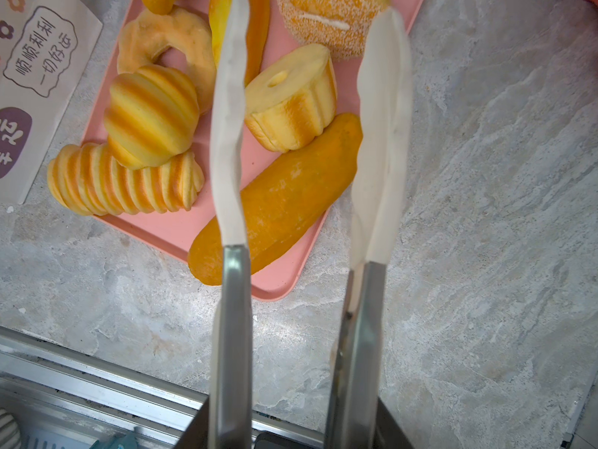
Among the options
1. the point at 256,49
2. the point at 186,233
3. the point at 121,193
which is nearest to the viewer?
the point at 121,193

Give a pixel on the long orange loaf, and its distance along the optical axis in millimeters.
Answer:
(282, 195), 228 millimeters

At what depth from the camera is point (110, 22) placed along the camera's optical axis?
283mm

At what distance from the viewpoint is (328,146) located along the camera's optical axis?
0.759 feet

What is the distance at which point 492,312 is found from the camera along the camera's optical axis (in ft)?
0.944

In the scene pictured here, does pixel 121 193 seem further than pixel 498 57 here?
No

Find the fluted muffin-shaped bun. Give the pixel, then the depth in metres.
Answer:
(291, 97), 0.196 metres

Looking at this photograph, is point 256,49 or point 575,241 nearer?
point 256,49

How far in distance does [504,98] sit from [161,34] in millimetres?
358

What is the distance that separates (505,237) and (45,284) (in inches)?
20.89

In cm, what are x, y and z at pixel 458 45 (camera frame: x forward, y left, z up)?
(28.5, -16.7, 17.5)

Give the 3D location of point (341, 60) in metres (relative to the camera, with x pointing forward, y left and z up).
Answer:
(0.261, -0.041, 0.150)

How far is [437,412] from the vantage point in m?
0.287

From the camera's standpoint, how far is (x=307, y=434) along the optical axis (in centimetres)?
28.3

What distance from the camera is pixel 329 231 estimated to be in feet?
0.934

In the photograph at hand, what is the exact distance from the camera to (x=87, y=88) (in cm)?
28.3

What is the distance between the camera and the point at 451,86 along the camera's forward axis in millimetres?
285

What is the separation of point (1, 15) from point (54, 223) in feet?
0.587

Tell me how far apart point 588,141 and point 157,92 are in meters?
0.430
